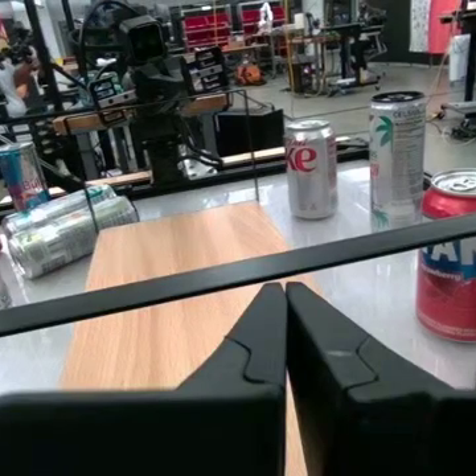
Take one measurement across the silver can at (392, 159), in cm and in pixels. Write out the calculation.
Actual span ≈ 5.6 cm
Edge pixels: (370, 159), (423, 159)
Span in the image = 423 − 370 = 53 px
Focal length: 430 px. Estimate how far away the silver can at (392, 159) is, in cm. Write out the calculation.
Distance from the camera = focal length × actual span / span in the image = 430 × 5.6 / 53 = 45.4 cm
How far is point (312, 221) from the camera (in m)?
0.562
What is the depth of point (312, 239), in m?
0.509
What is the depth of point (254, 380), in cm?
6.2
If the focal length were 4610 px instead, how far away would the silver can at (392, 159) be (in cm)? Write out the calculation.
Distance from the camera = focal length × actual span / span in the image = 4610 × 5.6 / 53 = 487.1 cm
